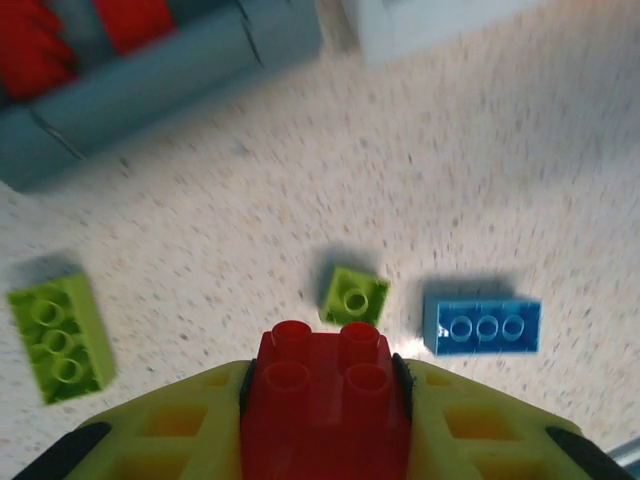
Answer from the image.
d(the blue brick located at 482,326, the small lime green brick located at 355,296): 7.8 centimeters
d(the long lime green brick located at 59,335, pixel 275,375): 18.1 centimeters
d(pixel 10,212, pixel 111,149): 8.8 centimeters
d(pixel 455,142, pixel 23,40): 22.6 centimeters
